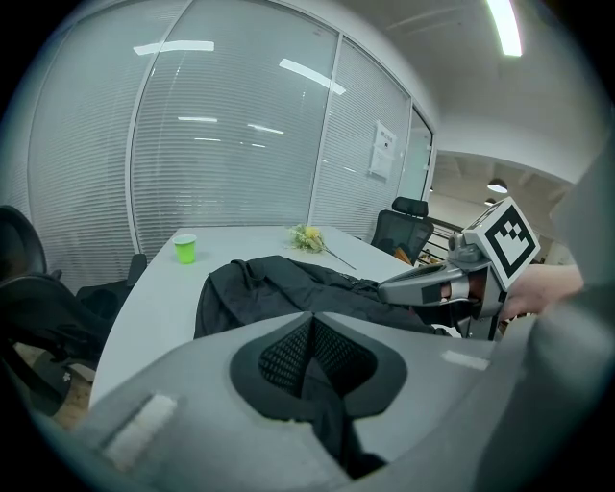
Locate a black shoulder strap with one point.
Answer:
(322,405)

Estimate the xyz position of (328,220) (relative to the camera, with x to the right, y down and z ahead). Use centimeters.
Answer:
(14.9, -17.4, 113.0)

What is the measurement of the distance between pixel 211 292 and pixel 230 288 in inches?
1.20

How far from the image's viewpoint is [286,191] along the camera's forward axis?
89.2cm

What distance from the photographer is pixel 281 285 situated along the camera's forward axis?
11.69 inches

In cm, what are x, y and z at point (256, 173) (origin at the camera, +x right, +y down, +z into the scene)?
(-30.6, -39.8, 76.0)

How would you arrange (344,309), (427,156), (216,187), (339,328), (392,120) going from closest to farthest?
(339,328) → (344,309) → (216,187) → (392,120) → (427,156)

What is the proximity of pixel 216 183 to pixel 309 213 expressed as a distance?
0.623 m

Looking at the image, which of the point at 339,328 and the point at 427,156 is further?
the point at 427,156

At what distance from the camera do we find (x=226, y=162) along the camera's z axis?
66.1cm

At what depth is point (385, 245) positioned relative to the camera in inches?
48.93

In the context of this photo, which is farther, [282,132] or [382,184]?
[382,184]

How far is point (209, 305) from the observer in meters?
0.190

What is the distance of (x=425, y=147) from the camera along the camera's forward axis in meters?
1.628

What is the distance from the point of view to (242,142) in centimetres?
65.9

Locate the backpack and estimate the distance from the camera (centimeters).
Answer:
(287, 287), 29.7 centimeters

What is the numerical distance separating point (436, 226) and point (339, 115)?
10.212 ft

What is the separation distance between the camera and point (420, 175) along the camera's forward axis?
1751 millimetres

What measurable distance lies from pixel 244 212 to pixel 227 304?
0.720 meters
